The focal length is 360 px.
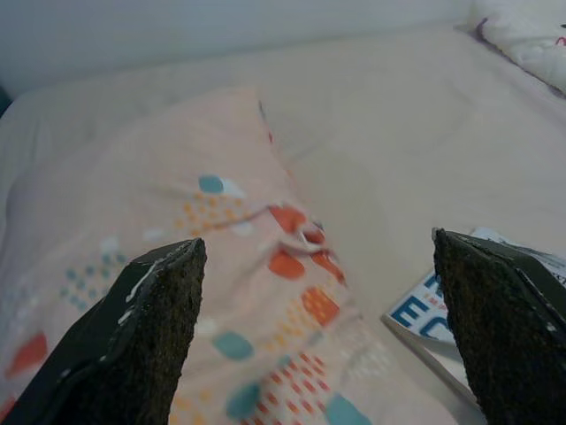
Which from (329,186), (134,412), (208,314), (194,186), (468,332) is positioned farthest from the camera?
(329,186)

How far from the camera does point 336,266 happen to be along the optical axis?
31.6 centimetres

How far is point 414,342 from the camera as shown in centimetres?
37.6

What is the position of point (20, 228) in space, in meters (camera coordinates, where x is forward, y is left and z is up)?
(0.324, 0.237, -0.015)

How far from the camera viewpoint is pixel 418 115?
63.6 centimetres

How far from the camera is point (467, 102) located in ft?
2.159

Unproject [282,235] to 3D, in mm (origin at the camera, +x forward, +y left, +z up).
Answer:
(291, 1, -19)

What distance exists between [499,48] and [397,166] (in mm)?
459

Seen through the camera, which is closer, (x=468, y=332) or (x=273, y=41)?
(x=468, y=332)

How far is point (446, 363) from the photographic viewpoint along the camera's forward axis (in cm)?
35.7

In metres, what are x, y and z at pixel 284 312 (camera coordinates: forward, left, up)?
(0.247, 0.000, -0.069)

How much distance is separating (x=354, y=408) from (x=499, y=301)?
181 mm

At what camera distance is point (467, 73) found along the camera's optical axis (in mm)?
726

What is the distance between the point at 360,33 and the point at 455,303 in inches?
35.31

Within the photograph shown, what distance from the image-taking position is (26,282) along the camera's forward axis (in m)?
0.272

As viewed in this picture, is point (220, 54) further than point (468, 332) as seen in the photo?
Yes

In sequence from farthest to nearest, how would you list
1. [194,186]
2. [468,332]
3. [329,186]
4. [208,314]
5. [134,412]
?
[329,186] > [194,186] > [208,314] > [468,332] > [134,412]

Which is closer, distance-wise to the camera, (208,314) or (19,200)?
(208,314)

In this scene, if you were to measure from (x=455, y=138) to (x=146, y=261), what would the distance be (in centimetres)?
61.0

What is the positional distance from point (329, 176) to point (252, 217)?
0.883ft

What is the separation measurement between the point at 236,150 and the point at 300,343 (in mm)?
215

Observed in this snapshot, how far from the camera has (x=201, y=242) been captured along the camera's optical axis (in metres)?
0.107

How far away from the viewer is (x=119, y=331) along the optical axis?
6.2 centimetres
